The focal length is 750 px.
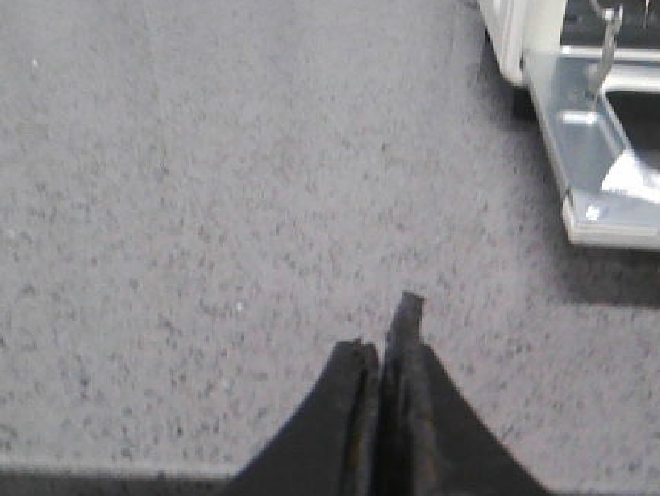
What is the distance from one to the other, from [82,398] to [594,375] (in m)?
0.149

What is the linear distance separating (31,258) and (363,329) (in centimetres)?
12.3

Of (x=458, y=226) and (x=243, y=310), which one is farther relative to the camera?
(x=458, y=226)

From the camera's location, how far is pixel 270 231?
0.968ft

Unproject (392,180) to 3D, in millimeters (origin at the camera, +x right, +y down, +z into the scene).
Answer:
(28, -30, 333)

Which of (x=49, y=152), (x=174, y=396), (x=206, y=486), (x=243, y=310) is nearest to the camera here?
(x=206, y=486)

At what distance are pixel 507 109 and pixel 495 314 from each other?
191 millimetres

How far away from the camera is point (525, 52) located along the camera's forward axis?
14.31 inches

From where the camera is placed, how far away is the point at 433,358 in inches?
4.42

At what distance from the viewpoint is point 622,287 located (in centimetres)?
26.4

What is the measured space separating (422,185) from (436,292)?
0.270ft

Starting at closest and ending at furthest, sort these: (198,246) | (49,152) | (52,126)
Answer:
(198,246)
(49,152)
(52,126)

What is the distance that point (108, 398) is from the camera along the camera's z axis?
0.219 m

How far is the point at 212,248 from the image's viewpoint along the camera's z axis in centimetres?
28.5

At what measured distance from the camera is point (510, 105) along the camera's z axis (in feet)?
1.362

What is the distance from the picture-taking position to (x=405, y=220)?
303 mm

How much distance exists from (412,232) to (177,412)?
0.121 m

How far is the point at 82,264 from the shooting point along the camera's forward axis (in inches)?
10.83

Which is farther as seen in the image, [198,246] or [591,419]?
[198,246]

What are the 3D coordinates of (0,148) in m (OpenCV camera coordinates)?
(-0.148, -0.045, 0.355)

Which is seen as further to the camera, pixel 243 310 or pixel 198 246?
pixel 198 246

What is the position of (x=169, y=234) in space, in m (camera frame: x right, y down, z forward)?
(-0.061, -0.005, 0.292)

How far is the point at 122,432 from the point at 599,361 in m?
0.141
